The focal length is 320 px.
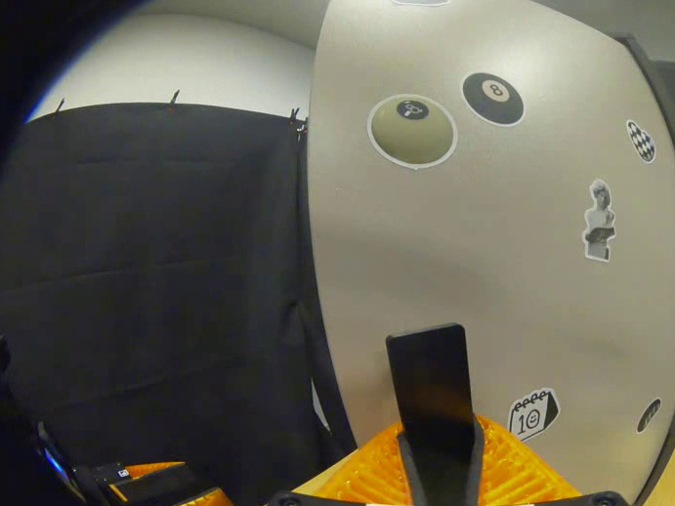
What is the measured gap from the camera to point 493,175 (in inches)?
6.08

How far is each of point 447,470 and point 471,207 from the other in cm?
15.1

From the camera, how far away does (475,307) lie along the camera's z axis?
0.15 metres

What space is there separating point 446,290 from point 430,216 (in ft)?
0.14

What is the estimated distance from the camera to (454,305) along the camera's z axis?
5.72 inches

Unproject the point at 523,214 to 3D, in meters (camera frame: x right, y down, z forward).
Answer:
(0.103, -0.028, 0.155)

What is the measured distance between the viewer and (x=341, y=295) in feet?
0.45

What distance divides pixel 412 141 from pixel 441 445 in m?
0.17

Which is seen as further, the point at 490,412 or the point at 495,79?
the point at 495,79

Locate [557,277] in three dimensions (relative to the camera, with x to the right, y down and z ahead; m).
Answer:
(0.131, 0.015, 0.154)

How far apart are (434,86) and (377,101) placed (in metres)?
0.04

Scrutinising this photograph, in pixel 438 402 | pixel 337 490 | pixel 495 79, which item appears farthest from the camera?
pixel 495 79

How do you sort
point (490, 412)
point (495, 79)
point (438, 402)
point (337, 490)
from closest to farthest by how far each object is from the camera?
point (337, 490), point (438, 402), point (490, 412), point (495, 79)

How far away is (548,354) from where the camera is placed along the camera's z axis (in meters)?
0.15

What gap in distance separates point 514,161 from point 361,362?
0.502ft

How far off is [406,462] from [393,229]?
11.7cm

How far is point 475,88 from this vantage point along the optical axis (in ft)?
0.53

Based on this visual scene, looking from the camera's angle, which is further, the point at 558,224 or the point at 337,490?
the point at 558,224

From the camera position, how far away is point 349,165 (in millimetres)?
144

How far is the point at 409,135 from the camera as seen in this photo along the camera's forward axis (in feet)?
0.50

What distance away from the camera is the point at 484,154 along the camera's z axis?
15.5cm

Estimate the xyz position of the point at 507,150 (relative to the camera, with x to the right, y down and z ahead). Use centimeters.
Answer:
(9.4, -7.3, 15.7)

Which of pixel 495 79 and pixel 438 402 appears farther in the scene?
pixel 495 79
